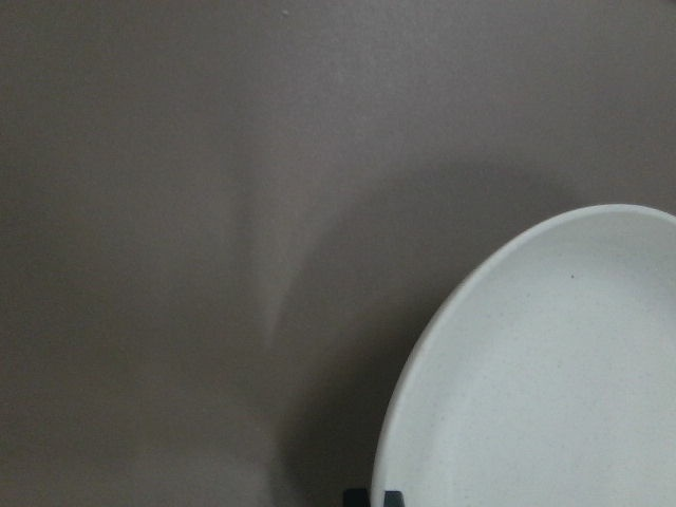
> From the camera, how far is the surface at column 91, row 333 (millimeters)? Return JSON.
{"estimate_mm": 155}
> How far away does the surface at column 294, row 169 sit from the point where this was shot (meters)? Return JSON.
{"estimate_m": 0.18}
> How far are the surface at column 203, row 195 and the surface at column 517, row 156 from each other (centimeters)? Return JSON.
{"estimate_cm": 13}
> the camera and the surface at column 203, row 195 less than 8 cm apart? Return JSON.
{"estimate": false}
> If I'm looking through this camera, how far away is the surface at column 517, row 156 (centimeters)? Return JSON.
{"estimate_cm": 22}
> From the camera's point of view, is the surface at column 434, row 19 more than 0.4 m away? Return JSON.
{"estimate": false}
